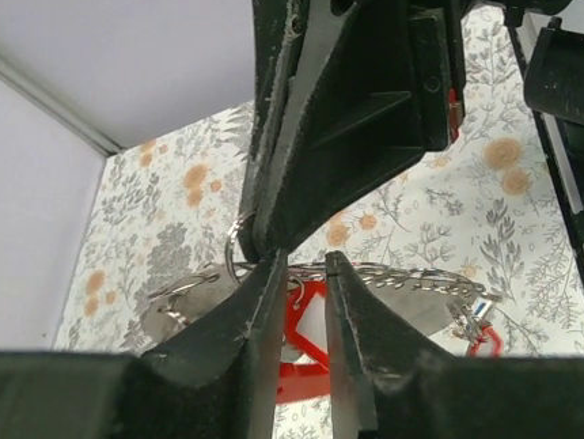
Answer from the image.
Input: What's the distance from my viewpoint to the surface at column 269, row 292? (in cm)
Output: About 11.0 centimeters
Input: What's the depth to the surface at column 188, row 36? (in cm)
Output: About 79.8 centimeters
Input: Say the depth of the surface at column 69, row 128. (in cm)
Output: About 94.9 centimeters
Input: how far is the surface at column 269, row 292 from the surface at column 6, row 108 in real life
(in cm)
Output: About 88.5 centimeters
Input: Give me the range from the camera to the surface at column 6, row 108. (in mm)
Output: About 846 millimeters
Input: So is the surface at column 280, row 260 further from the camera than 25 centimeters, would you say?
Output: No
